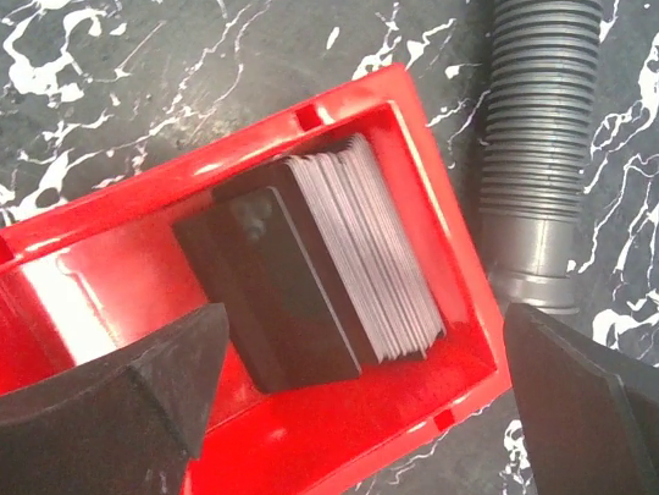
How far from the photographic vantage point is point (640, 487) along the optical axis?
0.071 metres

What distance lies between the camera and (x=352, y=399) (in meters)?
0.208

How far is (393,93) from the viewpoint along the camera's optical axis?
0.160 m

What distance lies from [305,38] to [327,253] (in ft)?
0.324

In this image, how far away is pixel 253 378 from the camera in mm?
241

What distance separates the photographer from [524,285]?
0.720ft

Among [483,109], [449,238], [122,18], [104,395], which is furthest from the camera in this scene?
[483,109]

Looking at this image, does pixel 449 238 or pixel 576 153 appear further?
pixel 576 153

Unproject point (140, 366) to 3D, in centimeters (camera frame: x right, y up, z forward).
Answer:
(-3.4, -2.1, 9.8)

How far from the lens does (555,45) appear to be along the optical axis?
8.45 inches

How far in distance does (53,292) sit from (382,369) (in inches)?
5.31

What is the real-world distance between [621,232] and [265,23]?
0.716 ft

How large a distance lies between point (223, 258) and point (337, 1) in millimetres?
121

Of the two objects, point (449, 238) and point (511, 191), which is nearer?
point (449, 238)

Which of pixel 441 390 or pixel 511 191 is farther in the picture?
pixel 511 191

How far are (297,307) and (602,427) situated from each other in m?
0.142

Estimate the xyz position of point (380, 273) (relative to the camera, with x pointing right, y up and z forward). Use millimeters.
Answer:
(20, -10, 200)

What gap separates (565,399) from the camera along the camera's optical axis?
3.89 inches

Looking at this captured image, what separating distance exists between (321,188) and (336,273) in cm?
3.2

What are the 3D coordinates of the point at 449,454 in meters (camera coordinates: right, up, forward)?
(0.064, -0.110, 0.276)

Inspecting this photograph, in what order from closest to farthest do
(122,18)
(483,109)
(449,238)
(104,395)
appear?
(104,395) < (449,238) < (122,18) < (483,109)

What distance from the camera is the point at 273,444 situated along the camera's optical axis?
20.6cm

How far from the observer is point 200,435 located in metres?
0.129
